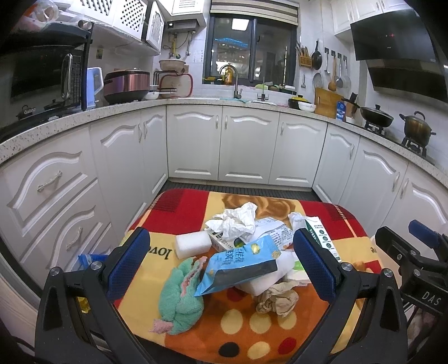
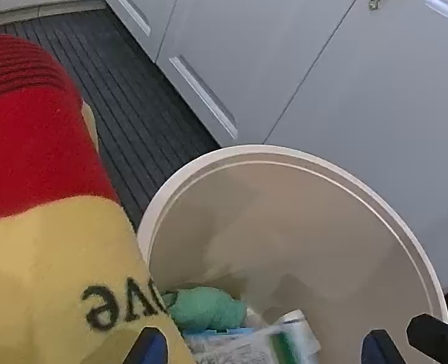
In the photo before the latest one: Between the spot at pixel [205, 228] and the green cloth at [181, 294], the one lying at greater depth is the spot at pixel [205, 228].
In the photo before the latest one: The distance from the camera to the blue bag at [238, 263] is 195 mm.
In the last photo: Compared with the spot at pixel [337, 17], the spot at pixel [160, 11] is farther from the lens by 397 mm.
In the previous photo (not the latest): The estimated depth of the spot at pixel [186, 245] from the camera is 265 mm.
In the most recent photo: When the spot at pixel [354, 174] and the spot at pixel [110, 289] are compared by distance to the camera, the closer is the spot at pixel [110, 289].
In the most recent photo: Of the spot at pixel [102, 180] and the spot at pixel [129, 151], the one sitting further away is the spot at pixel [129, 151].
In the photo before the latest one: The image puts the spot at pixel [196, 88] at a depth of 1637 mm.
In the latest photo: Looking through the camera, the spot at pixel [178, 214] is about 291 mm away.
